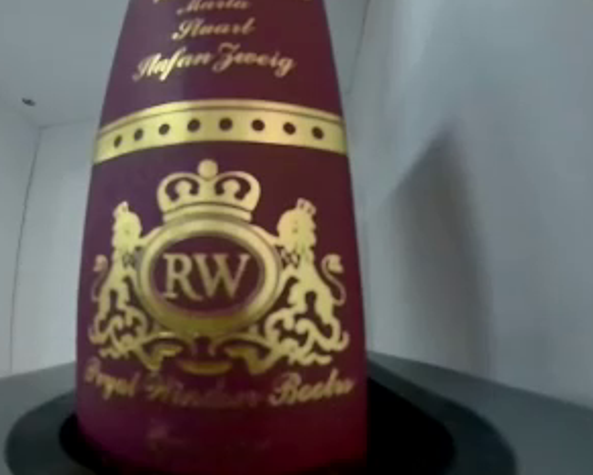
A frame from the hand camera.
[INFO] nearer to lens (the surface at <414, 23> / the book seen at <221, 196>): the book seen at <221, 196>
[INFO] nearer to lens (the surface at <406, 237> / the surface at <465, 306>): the surface at <465, 306>
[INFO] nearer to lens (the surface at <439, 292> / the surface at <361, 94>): the surface at <439, 292>
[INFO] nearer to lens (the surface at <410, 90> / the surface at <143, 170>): the surface at <143, 170>
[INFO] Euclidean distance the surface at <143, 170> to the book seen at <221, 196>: 1.5 cm
